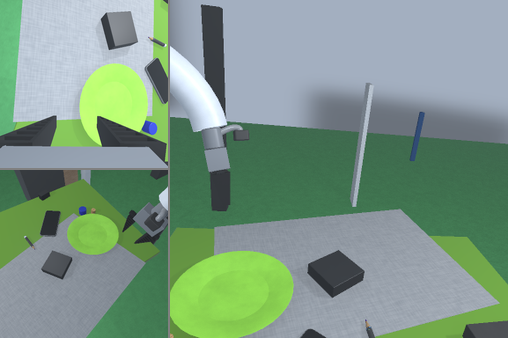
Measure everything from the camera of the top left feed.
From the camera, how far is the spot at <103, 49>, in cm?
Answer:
31.0 cm
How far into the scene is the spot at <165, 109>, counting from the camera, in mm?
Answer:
405 mm
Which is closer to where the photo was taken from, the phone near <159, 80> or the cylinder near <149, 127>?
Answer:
the cylinder
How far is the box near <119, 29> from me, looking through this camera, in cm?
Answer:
30.2 cm
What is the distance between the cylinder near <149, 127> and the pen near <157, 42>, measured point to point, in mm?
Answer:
297 mm
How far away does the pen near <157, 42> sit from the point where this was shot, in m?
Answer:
0.393 m
